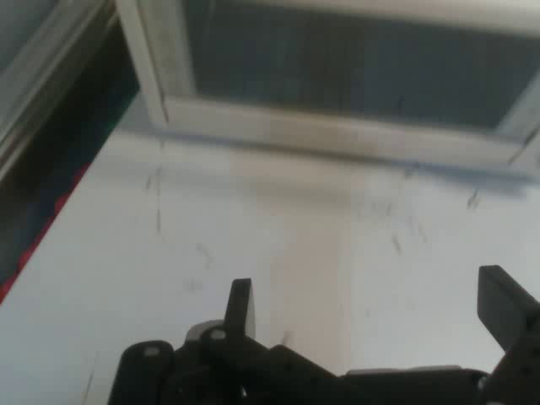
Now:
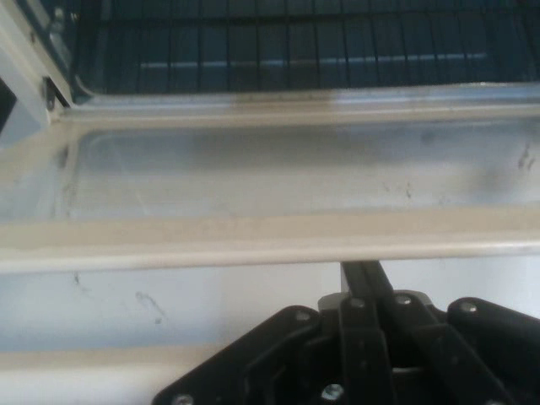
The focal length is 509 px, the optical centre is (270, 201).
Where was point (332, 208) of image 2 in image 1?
[334, 214]
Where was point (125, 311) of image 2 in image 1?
[190, 255]
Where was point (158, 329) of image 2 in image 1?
[209, 270]
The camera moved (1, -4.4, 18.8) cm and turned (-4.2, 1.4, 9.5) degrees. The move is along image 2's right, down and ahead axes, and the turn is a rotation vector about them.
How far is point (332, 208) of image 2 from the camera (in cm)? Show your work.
In image 1: (334, 214)
Lens distortion: small
Corrected for the turn = (334, 214) rotated by (4.2, -1.4, -9.5) degrees = (320, 167)
Shift in y = 167 - 208 = -41 px
Pixels from centre = 167 - 201 = -34 px
Depth = (focal length · move down - pixels from centre · move ahead) / shift = (509 · (-4.4) - (-34) · 18.8) / (-41) = (-2239.6 - (-639.2)) / (-41) = -1600.4 / (-41) = 39.0 cm
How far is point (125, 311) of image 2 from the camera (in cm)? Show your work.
In image 1: (190, 255)
Lens distortion: small
Corrected for the turn = (190, 255) rotated by (4.2, -1.4, -9.5) degrees = (185, 231)
Shift in y = 231 - 311 = -80 px
Pixels from centre = 231 - 201 = 30 px
Depth = (focal length · move down - pixels from centre · move ahead) / shift = (509 · (-4.4) - 30 · 18.8) / (-80) = (-2239.6 - 564) / (-80) = -2803.6 / (-80) = 35.0 cm
